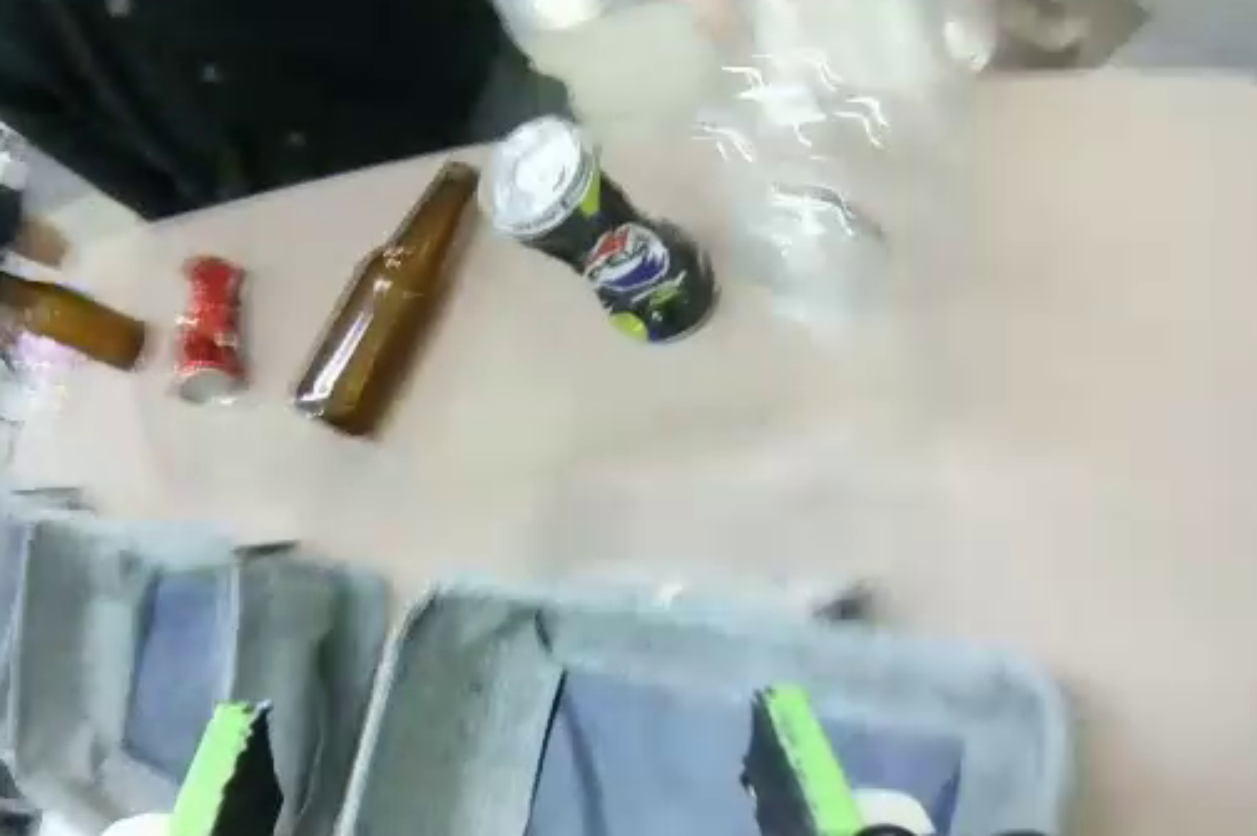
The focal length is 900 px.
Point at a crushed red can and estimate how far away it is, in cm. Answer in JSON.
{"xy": [212, 371], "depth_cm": 67.7}
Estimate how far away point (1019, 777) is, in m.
0.278
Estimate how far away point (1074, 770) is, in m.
0.284
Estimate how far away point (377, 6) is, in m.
0.749
